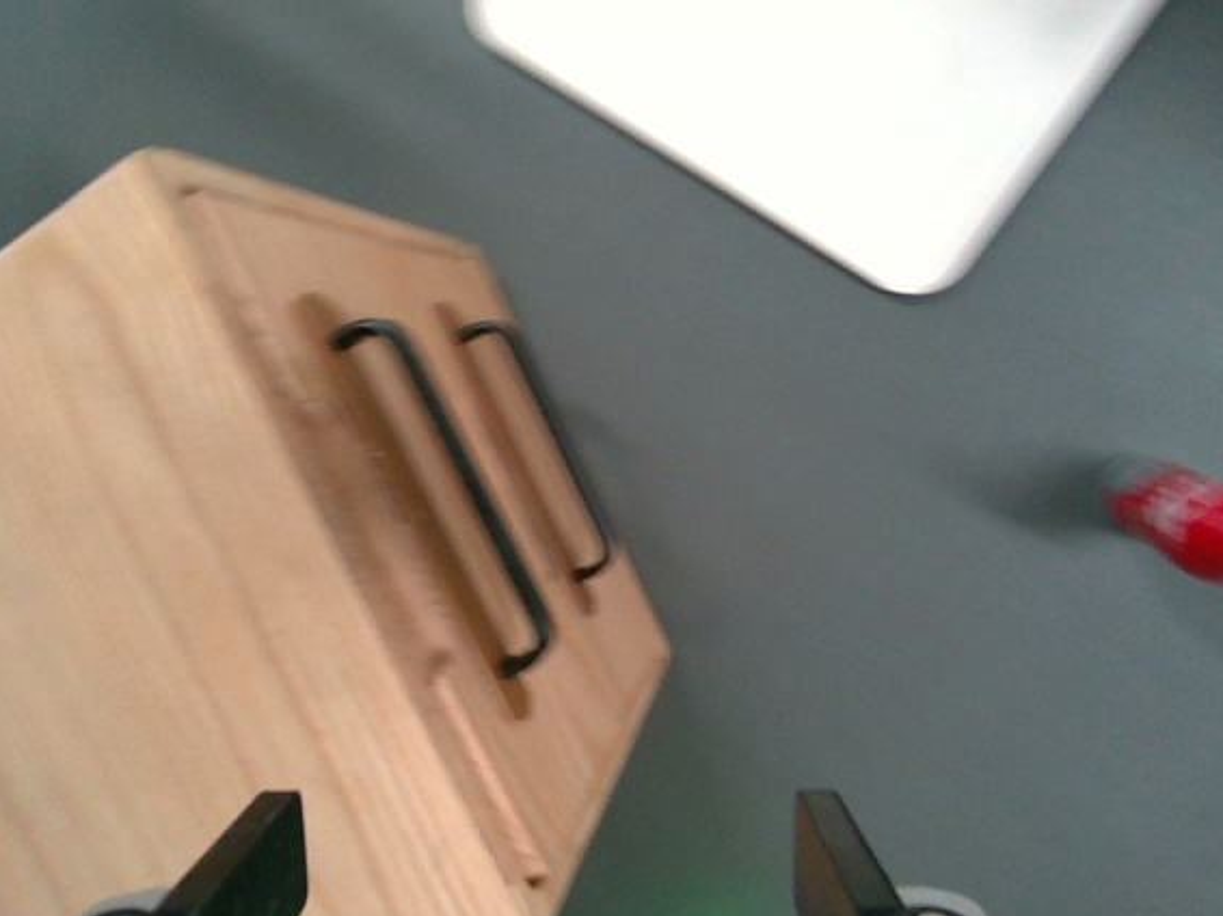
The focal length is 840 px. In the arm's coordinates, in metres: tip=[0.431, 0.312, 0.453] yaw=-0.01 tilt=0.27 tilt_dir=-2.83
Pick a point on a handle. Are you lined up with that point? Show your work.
Handle: pixel (364, 329)
Where the gripper would land: (746, 457)
Offset right in the picture ≈ -0.136 m
Offset up in the picture ≈ 0.092 m
Picture right, in the arm's axes = (cos(yaw), sin(yaw)) = (cos(-0.01), sin(-0.01)) = (1.000, -0.010)
Picture up, in the arm's axes = (-sin(yaw), cos(yaw)) = (0.010, 1.000)
Move = offset right × picture right + offset up × picture up = -0.136 × (1.000, -0.010) + 0.092 × (0.010, 1.000) = (-0.135, 0.093) m
Target = tip + move = (0.431, 0.312) + (-0.135, 0.093) = (0.296, 0.405) m
Length of the move = √((-0.135)² + 0.093²) = 0.164 m
Lined up (within 0.02 m)? 0.164 ≥ 0.02, so no
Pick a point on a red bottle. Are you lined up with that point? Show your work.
Red bottle: pixel (1204, 523)
Where the gripper would land: (746, 457)
Offset right in the picture ≈ 0.251 m
Offset up in the picture ≈ -0.016 m
Picture right, in the arm's axes = (cos(yaw), sin(yaw)) = (cos(-0.01), sin(-0.01)) = (1.000, -0.010)
Picture up, in the arm's axes = (-sin(yaw), cos(yaw)) = (0.010, 1.000)
Move = offset right × picture right + offset up × picture up = 0.251 × (1.000, -0.010) + (-0.016) × (0.010, 1.000) = (0.251, -0.019) m
Target = tip + move = (0.431, 0.312) + (0.251, -0.019) = (0.682, 0.293) m
Length of the move = √(0.251² + (-0.019)²) = 0.252 m
Lined up (within 0.02 m)? 0.252 ≥ 0.02, so no
